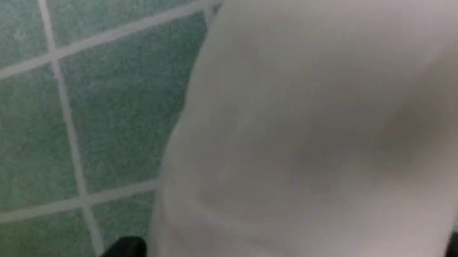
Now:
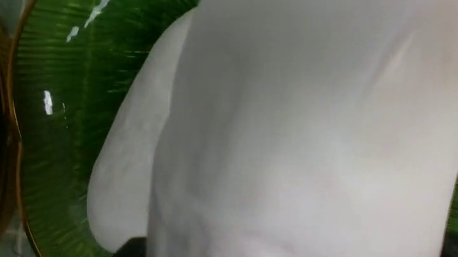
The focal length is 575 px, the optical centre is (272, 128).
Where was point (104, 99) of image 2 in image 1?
out of view
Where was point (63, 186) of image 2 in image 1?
out of view
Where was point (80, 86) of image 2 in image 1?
out of view
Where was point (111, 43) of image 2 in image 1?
out of view
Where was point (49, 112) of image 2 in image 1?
out of view
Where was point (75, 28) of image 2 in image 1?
out of view
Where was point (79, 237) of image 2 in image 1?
out of view
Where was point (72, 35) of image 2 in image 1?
out of view
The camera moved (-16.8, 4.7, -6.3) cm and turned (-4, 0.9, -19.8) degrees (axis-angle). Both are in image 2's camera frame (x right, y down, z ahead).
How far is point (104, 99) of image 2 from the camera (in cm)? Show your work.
In image 1: out of view, so can't triangulate
Estimated depth ≈ 30.0 cm
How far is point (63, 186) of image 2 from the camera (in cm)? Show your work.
In image 1: out of view, so can't triangulate
Estimated depth ≈ 29.3 cm
